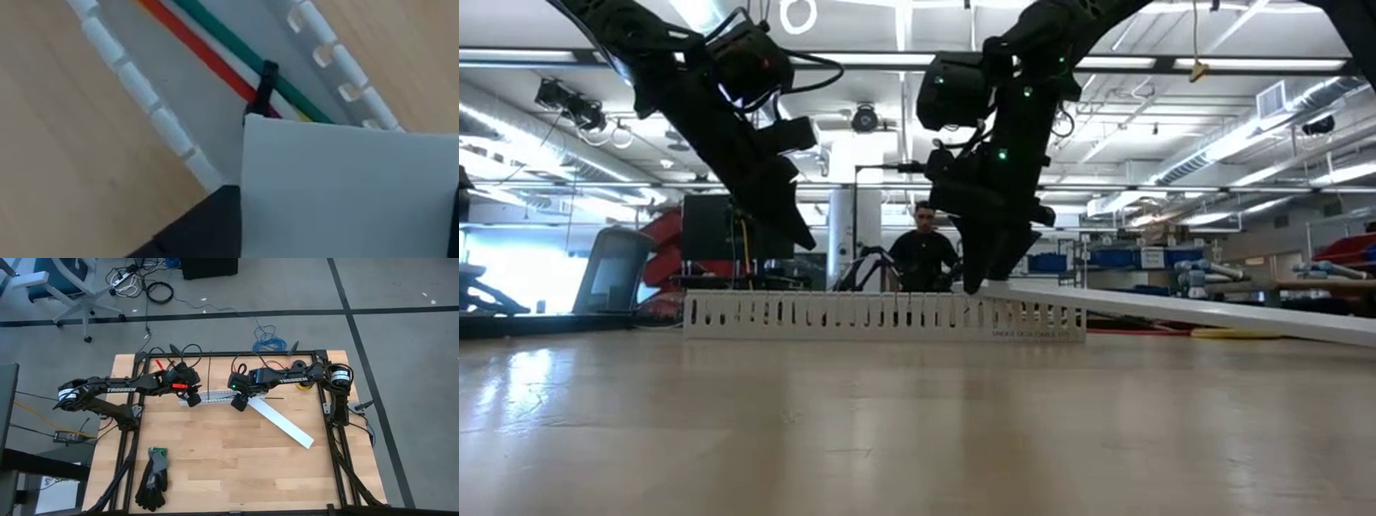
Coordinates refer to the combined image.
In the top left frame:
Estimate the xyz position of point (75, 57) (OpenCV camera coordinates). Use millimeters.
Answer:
(-52, -25, 162)

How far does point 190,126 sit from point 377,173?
8.3cm

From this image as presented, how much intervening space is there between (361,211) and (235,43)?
0.281ft

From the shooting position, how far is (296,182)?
0.097m

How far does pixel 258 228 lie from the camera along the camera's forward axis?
9.9cm

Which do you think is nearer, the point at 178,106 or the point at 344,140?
the point at 344,140

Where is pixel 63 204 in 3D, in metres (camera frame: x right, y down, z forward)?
(-0.057, 0.026, 0.165)

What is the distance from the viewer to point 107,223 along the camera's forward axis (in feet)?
0.541

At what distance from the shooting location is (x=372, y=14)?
0.517 feet

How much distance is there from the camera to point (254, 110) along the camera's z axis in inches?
6.27

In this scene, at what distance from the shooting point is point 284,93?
0.525ft

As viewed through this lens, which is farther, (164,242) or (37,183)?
(37,183)

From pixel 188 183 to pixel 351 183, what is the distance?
0.263ft

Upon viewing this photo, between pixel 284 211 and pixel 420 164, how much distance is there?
32 mm

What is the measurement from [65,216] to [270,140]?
0.098m

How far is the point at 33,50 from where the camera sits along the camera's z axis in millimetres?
163

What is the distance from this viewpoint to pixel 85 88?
163 mm

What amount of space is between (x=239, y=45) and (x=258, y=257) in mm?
84

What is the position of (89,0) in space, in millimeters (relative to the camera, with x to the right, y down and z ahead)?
(-46, -43, 158)

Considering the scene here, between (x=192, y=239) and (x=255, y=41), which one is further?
(x=255, y=41)

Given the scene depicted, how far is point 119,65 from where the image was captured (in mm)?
159
